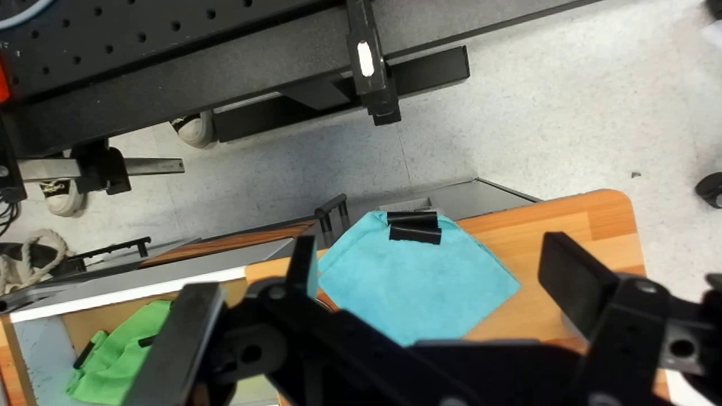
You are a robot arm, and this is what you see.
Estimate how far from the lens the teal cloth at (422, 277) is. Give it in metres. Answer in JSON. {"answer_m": 0.422}
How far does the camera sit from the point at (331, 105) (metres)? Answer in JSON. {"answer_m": 0.945}
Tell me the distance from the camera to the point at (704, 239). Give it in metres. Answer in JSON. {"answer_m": 0.989}
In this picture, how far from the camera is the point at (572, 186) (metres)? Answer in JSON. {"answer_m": 1.014}
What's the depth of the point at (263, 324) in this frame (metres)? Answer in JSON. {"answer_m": 0.109}
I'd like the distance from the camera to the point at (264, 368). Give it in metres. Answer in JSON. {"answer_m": 0.115}
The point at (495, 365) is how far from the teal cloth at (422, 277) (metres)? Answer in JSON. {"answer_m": 0.338}
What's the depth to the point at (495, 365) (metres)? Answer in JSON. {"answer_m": 0.089}
